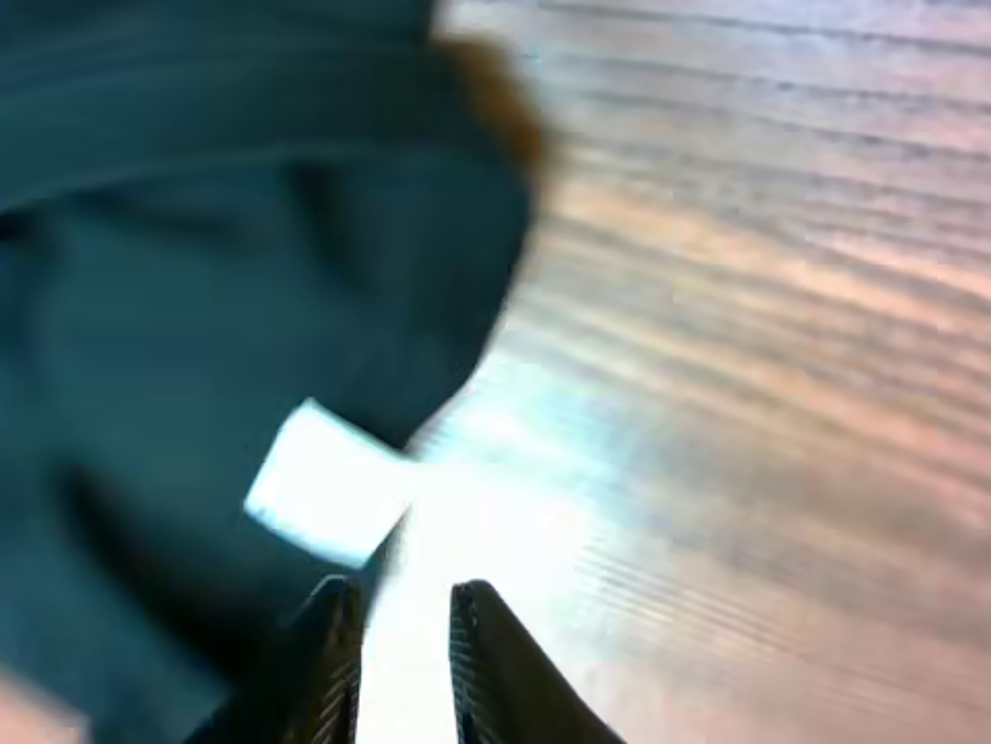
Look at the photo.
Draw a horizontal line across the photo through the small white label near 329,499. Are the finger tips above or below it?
below
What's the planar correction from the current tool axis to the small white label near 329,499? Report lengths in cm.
2.2 left and 4.2 down
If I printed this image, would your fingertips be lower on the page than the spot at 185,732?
no
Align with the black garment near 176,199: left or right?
left
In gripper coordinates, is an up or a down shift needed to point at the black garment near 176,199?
up
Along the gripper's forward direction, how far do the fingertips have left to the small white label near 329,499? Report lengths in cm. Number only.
8.8
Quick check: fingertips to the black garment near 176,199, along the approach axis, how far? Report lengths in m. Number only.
0.094
